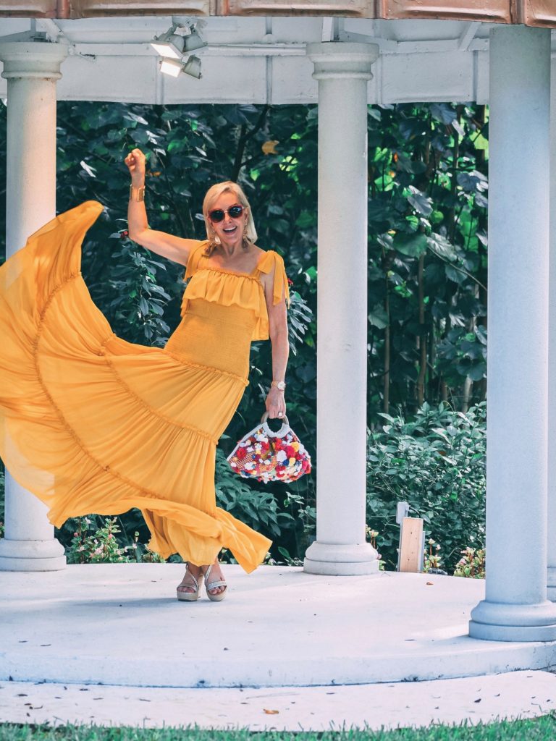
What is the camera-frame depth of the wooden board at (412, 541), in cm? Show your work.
Opposite edges: (413, 517), (410, 572)
True size parallel to the image plane ≈ 38.2 cm
Apparent size = √((413 − 410)² + (572 − 517)²) = 55 px
Focal length ≈ 2260 px
Depth = focal length × true size / apparent size = 2260 × 38.2 / 55 = 1569.7 cm
